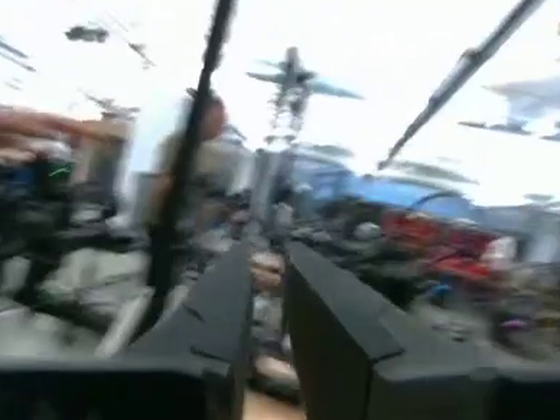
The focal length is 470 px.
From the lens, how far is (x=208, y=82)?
2.695 ft

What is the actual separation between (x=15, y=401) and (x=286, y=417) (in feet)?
2.41

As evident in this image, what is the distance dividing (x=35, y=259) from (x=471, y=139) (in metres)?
4.68

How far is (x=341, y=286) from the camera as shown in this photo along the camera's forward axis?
0.09 m

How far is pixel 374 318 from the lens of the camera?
77 mm

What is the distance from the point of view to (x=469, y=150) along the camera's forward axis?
4.84 metres

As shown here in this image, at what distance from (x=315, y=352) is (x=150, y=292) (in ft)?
2.53

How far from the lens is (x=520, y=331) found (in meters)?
5.01

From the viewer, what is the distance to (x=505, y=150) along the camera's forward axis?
4.88 m

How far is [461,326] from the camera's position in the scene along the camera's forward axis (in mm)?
623

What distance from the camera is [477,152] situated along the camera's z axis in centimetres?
484.6

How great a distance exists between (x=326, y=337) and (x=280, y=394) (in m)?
0.74

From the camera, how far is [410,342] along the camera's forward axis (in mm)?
70

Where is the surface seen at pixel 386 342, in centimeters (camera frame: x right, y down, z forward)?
(1.5, 1.9, 6.9)

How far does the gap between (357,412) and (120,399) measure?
0.146 ft

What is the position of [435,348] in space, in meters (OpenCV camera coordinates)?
(0.021, 0.019, 0.069)

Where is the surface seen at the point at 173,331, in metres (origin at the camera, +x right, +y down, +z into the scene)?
(-0.015, 0.018, 0.067)

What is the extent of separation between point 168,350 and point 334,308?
0.03 meters
